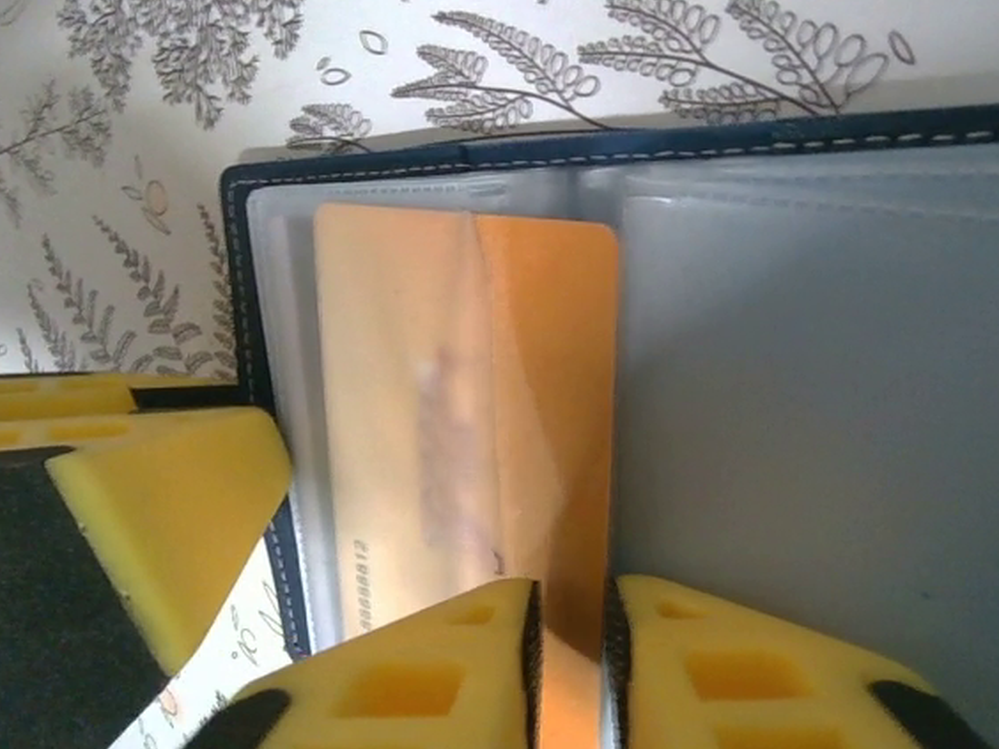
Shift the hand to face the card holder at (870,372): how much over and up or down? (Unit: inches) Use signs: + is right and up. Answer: [1.3, 1.4]
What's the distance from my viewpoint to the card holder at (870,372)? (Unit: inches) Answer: 3.0
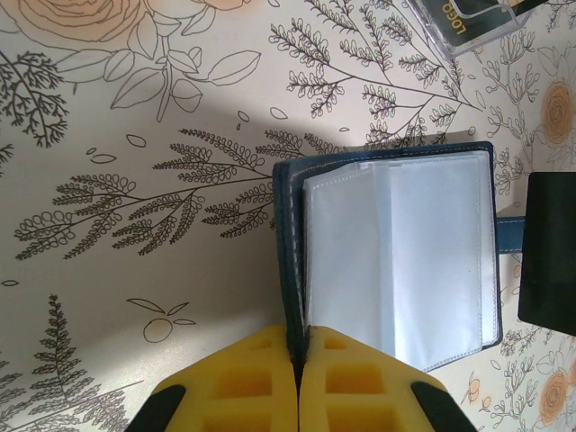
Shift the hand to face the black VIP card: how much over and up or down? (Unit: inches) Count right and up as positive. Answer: [2.8, 3.1]
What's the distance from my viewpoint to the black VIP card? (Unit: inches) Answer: 6.0
